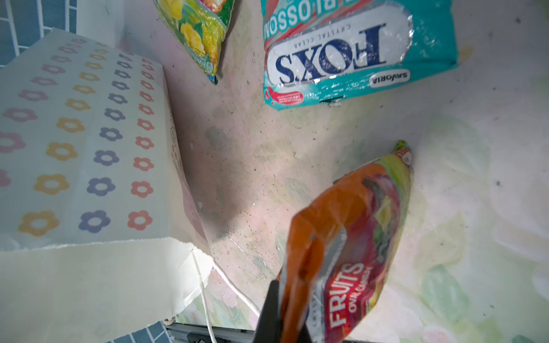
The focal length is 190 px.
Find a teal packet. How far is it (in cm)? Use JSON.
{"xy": [344, 49], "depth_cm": 12.0}
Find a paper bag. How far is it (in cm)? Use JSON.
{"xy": [101, 232], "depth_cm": 11.4}
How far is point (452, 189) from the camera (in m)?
0.135
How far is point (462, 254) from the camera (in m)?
0.141
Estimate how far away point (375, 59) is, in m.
0.116
